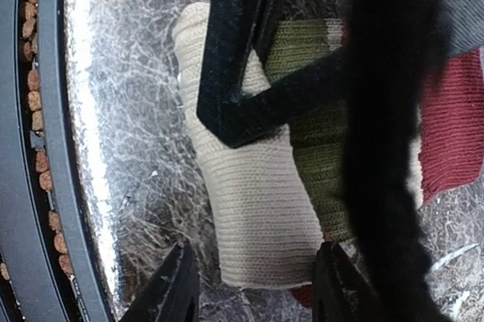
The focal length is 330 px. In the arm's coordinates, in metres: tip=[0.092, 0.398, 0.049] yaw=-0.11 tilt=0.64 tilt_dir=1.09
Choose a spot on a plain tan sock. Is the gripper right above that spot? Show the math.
Plain tan sock: at (268, 230)
Spot straight below the gripper: (246, 247)
Error right in the image ~ 0.007 m
Error up in the image ~ 0.005 m
Image right, in the arm's axes = (cos(yaw), sin(yaw)) = (cos(-0.11), sin(-0.11)) = (0.994, -0.110)
Image up, in the arm's axes = (-sin(yaw), cos(yaw)) = (0.110, 0.994)
Move = error right * image right + error up * image up = 0.007 * (0.994, -0.110) + 0.005 * (0.110, 0.994) = (0.008, 0.004) m
Goal = tip + move = (0.092, 0.398) + (0.008, 0.004) = (0.100, 0.402) m
Distance to move = sqrt(0.008**2 + 0.004**2) = 0.009 m
Lined up (within 0.02 m)? 0.009 < 0.02, so yes
